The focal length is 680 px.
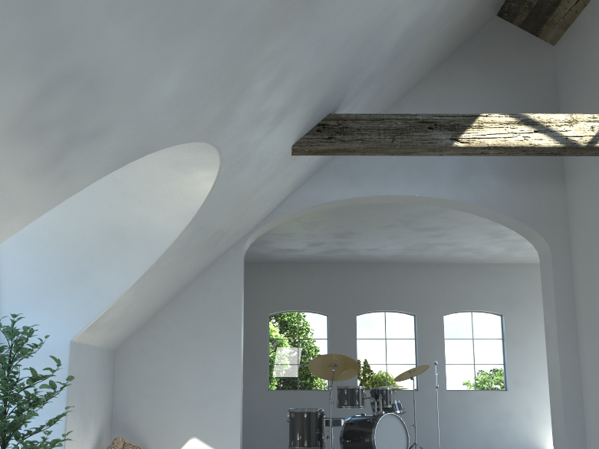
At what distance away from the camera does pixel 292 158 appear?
4.83 meters

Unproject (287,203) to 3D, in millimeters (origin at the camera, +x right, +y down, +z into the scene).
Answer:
(-98, -177, 5758)

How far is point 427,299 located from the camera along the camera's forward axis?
1079 centimetres

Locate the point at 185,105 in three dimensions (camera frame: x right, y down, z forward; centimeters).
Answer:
(-47, -49, 283)

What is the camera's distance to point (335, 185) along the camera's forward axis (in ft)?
19.0

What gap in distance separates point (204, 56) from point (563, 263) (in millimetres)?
4120

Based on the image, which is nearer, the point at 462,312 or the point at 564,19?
the point at 564,19

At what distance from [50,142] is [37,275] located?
7.48 ft

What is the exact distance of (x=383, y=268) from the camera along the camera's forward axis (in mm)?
10894

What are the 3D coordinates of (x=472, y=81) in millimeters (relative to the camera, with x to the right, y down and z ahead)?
(1513, -1252, 6052)

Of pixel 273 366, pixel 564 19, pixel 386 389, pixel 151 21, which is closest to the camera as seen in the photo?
pixel 151 21

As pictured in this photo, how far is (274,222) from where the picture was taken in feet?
19.1

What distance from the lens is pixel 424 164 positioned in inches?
231

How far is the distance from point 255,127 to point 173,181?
597mm

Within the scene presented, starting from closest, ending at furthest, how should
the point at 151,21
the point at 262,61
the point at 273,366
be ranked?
the point at 151,21 → the point at 262,61 → the point at 273,366

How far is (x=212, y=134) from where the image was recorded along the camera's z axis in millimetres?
3316

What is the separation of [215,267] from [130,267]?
1.37m

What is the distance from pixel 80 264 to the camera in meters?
4.29

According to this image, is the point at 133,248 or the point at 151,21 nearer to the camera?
the point at 151,21

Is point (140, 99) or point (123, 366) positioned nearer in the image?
point (140, 99)

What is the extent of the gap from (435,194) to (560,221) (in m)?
1.07

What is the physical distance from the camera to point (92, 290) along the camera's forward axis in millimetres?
4324

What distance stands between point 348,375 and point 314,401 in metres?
2.38
